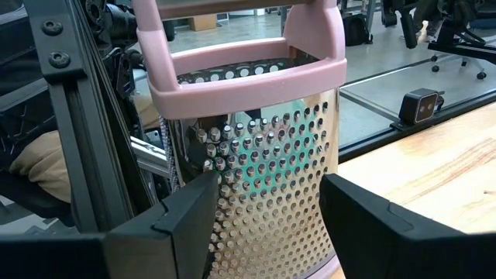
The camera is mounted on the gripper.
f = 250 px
alignment move for the pink-handled grater at (245, 94)? Measure in mm. Roughly is fine.
11 millimetres left / 32 millimetres up
How far ahead of the fingertips is the pink-handled grater at (245, 94), measured along the gripper's pointing direction? Measure in mm. Roughly is fine.
27 millimetres
